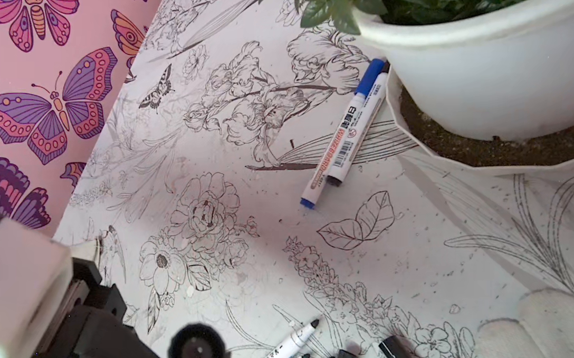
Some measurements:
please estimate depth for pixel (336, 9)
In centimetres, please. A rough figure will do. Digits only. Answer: 19
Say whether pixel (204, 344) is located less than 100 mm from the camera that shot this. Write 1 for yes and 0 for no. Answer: 1
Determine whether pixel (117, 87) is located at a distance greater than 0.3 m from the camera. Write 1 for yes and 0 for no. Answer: 1
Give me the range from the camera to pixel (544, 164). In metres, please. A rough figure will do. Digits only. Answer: 0.28
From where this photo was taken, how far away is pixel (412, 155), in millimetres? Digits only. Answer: 327
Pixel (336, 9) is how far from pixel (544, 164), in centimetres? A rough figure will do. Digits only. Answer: 18
